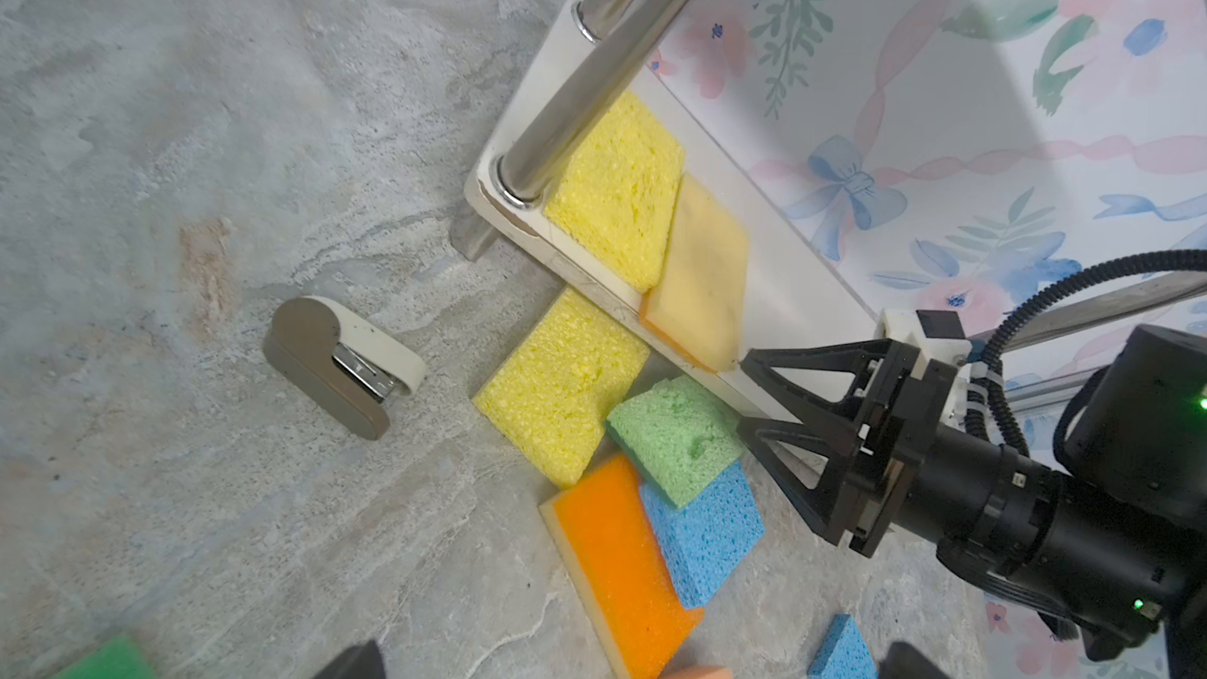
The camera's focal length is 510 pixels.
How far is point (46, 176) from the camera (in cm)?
20.3
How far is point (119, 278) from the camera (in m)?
0.209
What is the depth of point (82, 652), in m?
0.175
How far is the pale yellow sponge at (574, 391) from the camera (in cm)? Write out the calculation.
Physical size: about 6.9 cm
Opposite edges: (519, 345), (605, 417)
Size in pixels = sqrt((605 - 519)^2 + (417 - 345)^2) = 112 px
Depth = focal length * physical size / size in pixels = 510 * 6.9 / 112 = 31.4 cm
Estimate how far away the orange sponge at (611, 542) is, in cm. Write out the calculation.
Physical size: about 11.5 cm
Opposite edges: (581, 479), (668, 661)
Size in pixels = sqrt((668 - 581)^2 + (661 - 479)^2) = 202 px
Depth = focal length * physical size / size in pixels = 510 * 11.5 / 202 = 29.0 cm
